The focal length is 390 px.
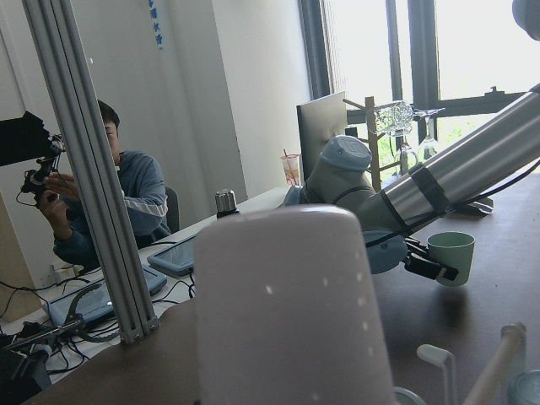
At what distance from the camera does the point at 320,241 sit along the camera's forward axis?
0.331 ft

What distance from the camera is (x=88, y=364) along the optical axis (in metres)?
0.68

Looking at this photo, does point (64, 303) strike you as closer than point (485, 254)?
No

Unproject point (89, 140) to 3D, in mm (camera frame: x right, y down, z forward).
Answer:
(-295, -105, 637)

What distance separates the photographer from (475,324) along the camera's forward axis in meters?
0.62

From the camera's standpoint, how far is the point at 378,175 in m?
1.08

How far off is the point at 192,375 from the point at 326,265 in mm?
587

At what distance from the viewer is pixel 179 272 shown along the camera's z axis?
1187 millimetres

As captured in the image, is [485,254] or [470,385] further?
[485,254]

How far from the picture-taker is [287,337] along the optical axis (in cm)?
9.6

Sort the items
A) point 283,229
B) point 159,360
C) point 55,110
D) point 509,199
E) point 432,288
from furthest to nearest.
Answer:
point 509,199 → point 432,288 → point 159,360 → point 55,110 → point 283,229

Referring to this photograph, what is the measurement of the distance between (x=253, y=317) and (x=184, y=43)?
2.69 m

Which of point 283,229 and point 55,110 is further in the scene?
point 55,110

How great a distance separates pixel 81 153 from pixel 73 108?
0.07 metres

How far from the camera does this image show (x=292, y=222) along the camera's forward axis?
0.10 metres

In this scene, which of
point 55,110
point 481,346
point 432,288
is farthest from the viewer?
point 432,288

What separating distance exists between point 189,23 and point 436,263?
7.501ft

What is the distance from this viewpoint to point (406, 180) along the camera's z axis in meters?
0.61

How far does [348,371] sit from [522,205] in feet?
3.73

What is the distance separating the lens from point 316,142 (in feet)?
3.98

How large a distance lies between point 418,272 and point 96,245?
22.06 inches

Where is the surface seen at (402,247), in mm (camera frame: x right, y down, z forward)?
(208, 67, 618)

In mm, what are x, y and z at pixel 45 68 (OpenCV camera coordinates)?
(-343, -208, 598)
